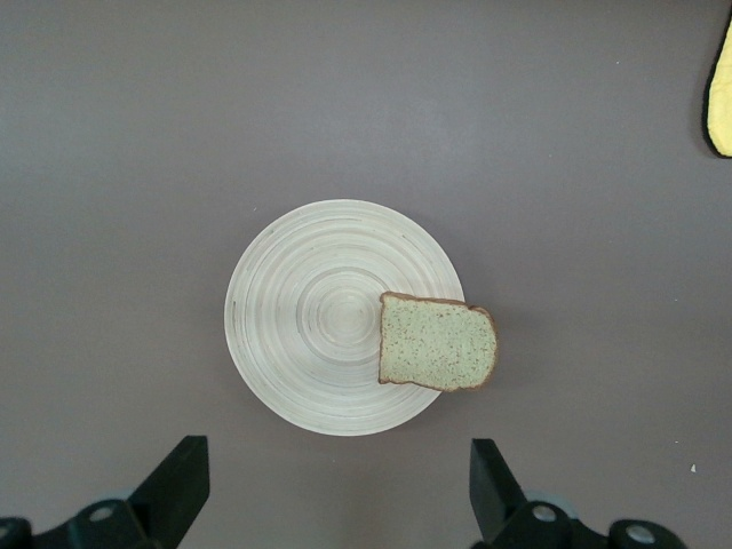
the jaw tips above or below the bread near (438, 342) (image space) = below
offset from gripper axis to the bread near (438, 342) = right 0.092 meters, down 0.044 meters
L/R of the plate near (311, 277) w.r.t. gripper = left
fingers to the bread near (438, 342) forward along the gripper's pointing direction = 0.361 meters
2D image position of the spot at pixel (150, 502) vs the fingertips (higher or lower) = lower
